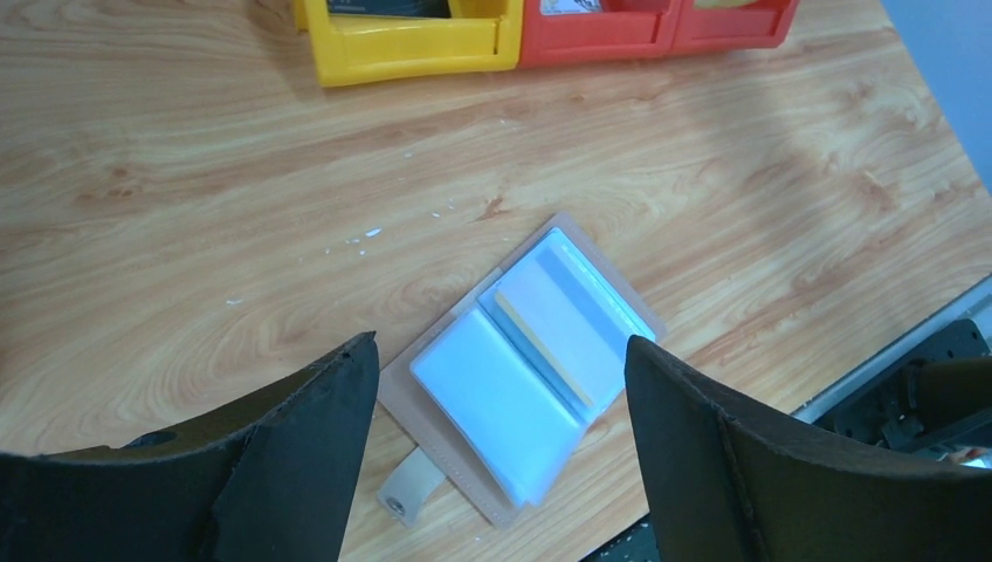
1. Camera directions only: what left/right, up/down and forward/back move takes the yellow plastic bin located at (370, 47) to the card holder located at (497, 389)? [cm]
6.8 cm right, 18.0 cm down, 0.3 cm back
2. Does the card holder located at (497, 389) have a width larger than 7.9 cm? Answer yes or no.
yes
